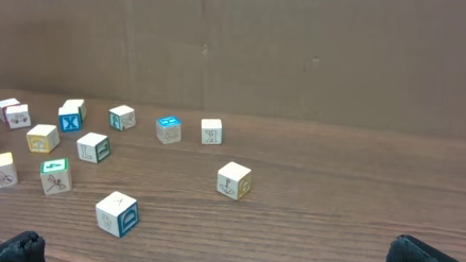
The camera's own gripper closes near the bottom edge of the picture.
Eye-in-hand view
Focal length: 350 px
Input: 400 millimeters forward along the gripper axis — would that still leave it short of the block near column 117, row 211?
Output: no
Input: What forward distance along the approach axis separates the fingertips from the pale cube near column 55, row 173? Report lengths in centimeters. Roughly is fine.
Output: 27 centimeters
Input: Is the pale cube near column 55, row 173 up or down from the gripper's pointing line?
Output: down
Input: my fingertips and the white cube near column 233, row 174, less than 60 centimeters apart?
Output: yes
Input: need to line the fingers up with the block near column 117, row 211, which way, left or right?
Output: left
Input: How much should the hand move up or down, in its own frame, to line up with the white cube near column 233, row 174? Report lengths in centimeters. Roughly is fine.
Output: 15 centimeters down
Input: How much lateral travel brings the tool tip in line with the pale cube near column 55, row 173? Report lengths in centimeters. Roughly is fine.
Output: 20 centimeters left
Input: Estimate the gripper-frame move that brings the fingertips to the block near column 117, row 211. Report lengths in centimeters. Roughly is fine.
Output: 11 centimeters left, then 15 centimeters down, then 20 centimeters forward
